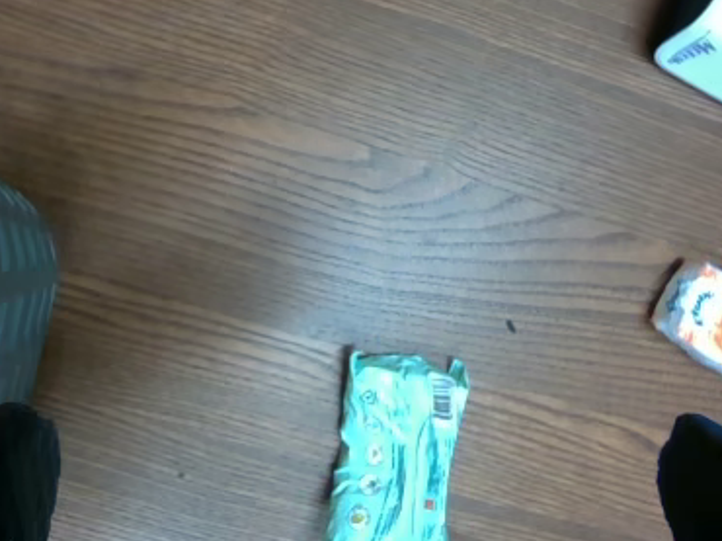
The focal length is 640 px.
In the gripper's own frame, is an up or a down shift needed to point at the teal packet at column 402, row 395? down
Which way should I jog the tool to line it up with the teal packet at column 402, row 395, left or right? right
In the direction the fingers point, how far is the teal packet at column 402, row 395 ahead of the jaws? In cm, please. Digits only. 21.7
